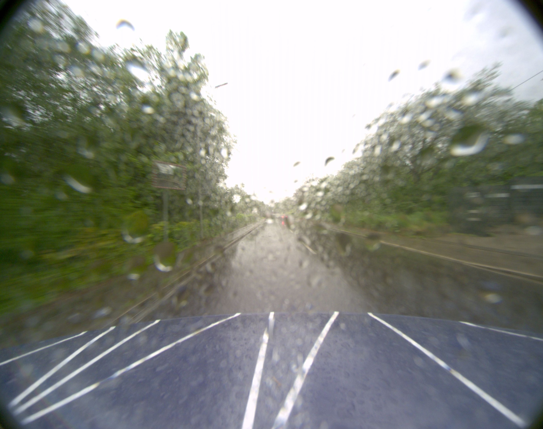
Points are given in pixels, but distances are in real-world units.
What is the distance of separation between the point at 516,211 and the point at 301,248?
10854mm

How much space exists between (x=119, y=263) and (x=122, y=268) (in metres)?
0.17

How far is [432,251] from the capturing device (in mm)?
7586

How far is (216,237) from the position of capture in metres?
12.5

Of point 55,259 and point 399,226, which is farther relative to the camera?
point 399,226

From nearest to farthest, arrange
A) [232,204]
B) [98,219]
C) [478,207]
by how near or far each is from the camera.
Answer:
[98,219]
[478,207]
[232,204]

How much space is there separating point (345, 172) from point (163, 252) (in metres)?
23.6

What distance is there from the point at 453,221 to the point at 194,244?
13.1 metres

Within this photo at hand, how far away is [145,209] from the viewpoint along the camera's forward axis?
7.47m

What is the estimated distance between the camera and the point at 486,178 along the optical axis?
3053 centimetres

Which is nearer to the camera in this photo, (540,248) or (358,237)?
(540,248)

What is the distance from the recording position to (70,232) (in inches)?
184

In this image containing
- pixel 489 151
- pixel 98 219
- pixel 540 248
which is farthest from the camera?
pixel 489 151

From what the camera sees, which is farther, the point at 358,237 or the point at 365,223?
the point at 365,223

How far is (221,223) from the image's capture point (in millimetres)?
15044

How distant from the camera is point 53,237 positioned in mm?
4004

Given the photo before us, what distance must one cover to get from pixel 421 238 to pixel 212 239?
1139 cm

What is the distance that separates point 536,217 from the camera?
9353 millimetres

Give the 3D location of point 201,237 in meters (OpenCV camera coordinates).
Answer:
(-3.89, 1.13, 10.39)

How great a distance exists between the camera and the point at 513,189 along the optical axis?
30.9 ft

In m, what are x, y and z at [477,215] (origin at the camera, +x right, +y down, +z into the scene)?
(9.14, -0.04, 8.48)

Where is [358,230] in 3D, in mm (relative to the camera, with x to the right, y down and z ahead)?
(6915, 1124, 15390)

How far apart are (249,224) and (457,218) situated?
24366 mm
